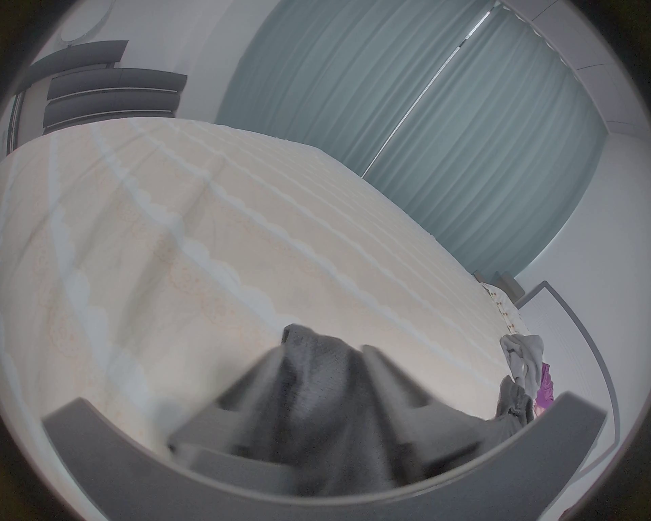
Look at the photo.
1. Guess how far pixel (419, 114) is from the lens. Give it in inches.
35.7 inches
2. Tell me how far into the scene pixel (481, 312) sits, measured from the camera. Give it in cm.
45.3 centimeters
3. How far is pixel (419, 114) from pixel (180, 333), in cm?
153.3 centimeters
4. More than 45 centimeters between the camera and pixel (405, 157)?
yes
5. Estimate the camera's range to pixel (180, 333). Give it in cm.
6.7 centimeters
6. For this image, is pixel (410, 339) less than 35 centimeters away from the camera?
yes
